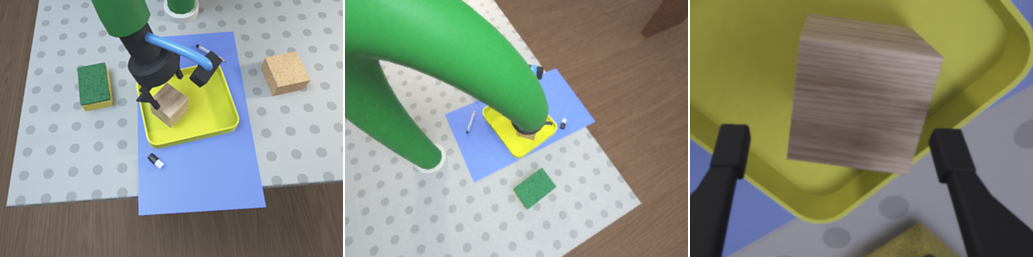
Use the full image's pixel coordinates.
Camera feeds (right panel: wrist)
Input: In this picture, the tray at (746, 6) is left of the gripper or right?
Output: left
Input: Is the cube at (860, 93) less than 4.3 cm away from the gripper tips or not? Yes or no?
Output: yes
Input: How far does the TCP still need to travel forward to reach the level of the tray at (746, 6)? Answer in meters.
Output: 0.080 m
